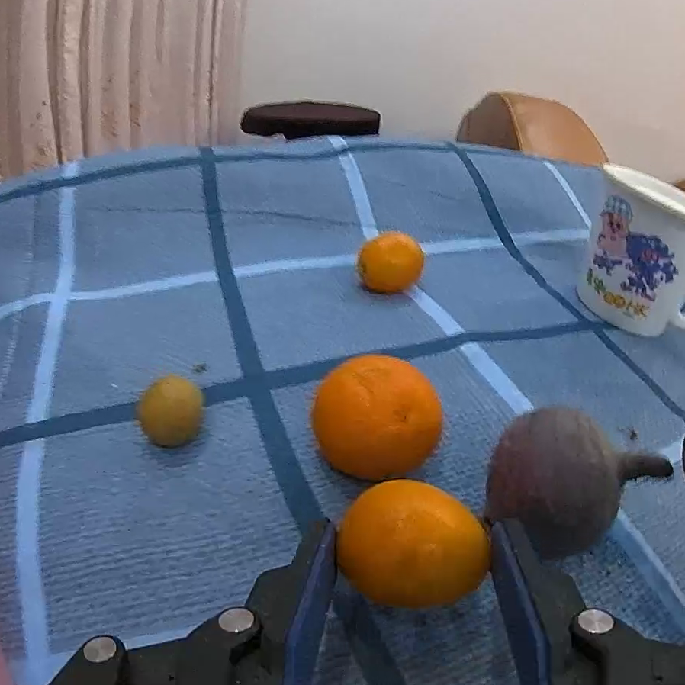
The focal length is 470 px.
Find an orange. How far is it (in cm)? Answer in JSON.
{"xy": [412, 547], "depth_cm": 10.9}
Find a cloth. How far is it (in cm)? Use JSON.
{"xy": [60, 289], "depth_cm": 21.7}
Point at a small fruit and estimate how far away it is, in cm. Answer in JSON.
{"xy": [170, 406], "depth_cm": 15.7}
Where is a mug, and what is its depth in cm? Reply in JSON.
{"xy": [654, 237], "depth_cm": 24.5}
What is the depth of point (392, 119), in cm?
209.4
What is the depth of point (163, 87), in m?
1.37
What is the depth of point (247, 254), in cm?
27.5
